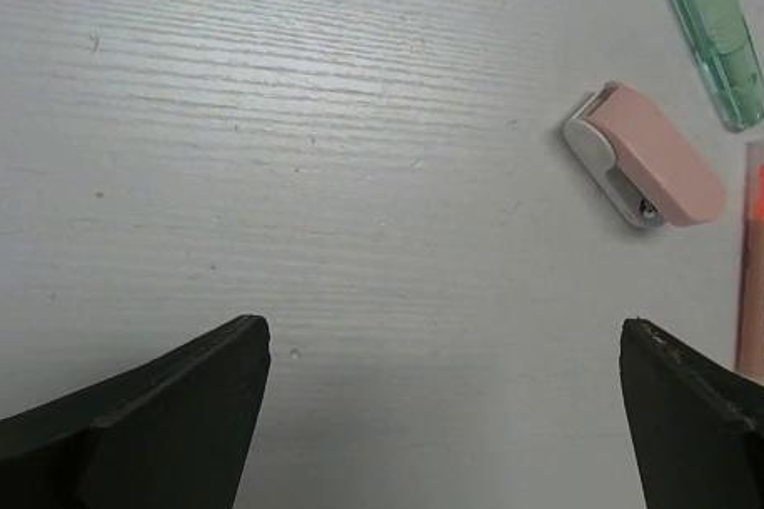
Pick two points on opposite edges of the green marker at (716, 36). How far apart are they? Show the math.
Real size ≈ 2.5 cm
Opposite edges: (691, 45), (746, 27)
Size in pixels = √((746 - 691)² + (45 - 27)²) = 58 px
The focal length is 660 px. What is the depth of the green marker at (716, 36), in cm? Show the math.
Depth = focal length · real size / size in pixels = 660 · 2.5 / 58 = 28.4 cm
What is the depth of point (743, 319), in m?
0.32
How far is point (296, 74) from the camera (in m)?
0.24
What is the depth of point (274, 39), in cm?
23.2
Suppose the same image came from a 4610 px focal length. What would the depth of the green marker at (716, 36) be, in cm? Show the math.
Depth = focal length · real size / size in pixels = 4610 · 2.5 / 58 = 198.7 cm
